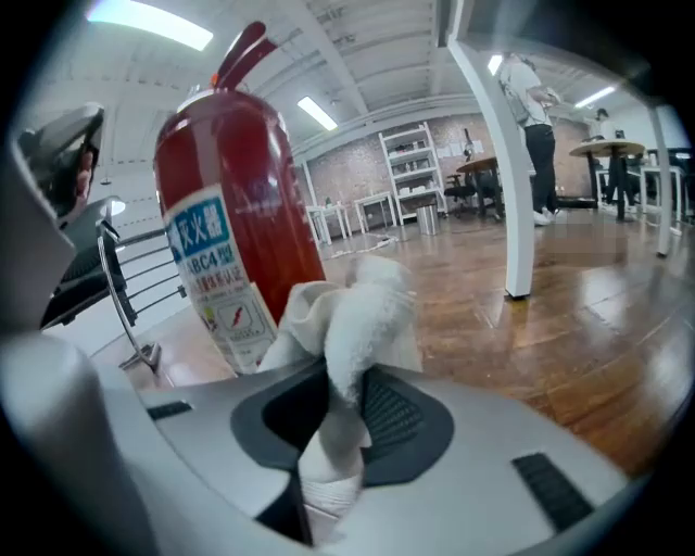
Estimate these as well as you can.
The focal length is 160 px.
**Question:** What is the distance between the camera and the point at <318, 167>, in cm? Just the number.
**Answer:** 404.6

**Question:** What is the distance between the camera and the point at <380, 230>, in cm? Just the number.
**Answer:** 340.8

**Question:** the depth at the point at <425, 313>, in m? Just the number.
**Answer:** 0.423

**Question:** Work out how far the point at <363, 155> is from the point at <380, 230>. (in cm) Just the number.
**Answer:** 208.0

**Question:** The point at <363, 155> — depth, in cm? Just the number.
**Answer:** 358.6

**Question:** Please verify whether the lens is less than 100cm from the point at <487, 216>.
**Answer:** no

